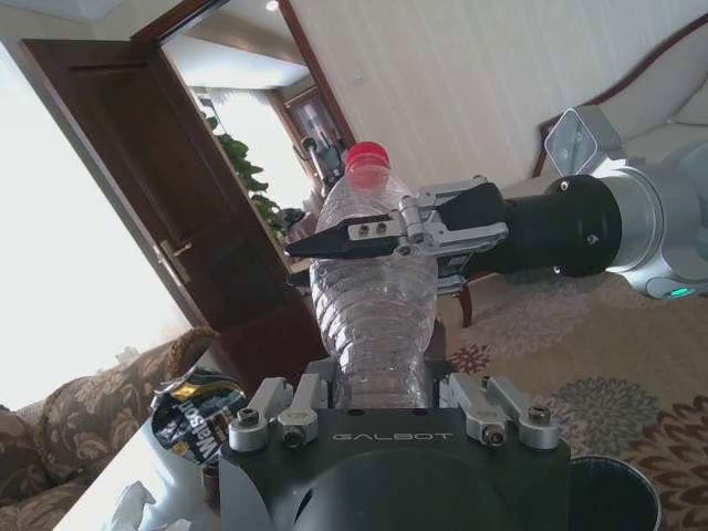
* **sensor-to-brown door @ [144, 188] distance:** 6.9 feet
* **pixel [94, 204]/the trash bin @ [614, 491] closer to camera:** the trash bin @ [614, 491]
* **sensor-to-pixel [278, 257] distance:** 9.4 feet
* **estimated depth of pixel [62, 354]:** 8.0 feet
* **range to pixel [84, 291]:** 7.5 feet
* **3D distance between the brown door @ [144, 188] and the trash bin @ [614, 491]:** 7.0 feet
